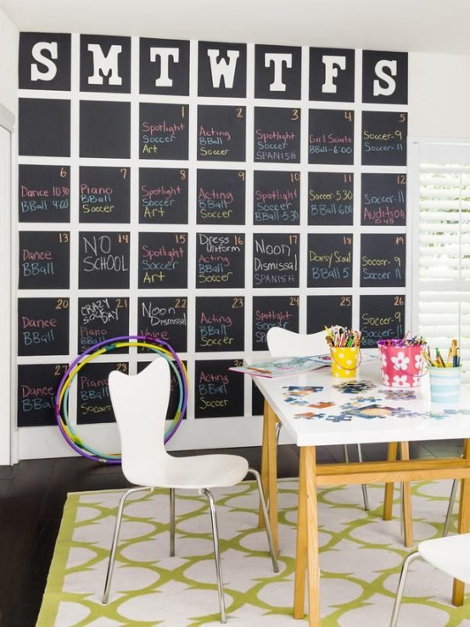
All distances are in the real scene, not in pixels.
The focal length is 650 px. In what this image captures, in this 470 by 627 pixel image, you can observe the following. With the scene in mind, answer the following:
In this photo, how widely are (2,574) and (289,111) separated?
3.09m

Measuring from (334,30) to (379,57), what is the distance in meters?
0.51

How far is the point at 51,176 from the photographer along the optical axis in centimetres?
395

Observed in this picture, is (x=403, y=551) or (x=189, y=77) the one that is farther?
(x=189, y=77)

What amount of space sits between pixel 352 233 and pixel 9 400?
2387 millimetres

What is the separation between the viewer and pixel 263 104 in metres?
4.13

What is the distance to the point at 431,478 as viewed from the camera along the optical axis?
205 cm

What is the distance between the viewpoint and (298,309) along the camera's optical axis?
167 inches

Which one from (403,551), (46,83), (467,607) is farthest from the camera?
(46,83)

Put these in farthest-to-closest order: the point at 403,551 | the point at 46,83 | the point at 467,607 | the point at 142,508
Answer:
the point at 46,83 → the point at 142,508 → the point at 403,551 → the point at 467,607

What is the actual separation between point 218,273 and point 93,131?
1.16m

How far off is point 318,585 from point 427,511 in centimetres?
139

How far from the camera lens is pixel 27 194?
3.92 meters

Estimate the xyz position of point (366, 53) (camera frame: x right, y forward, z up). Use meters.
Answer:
(0.85, 4.21, 1.68)

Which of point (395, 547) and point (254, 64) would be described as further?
point (254, 64)

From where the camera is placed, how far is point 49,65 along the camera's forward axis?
3.91 meters

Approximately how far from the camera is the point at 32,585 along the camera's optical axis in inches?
94.2

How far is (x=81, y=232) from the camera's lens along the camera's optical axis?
3.99 meters

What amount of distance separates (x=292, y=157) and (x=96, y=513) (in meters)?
2.45

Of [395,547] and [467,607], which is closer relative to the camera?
[467,607]

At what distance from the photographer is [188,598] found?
7.51 feet

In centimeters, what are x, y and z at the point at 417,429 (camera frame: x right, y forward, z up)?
(49, 175, -31)

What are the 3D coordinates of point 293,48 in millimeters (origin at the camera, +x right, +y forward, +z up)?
(374, 4129, 1674)
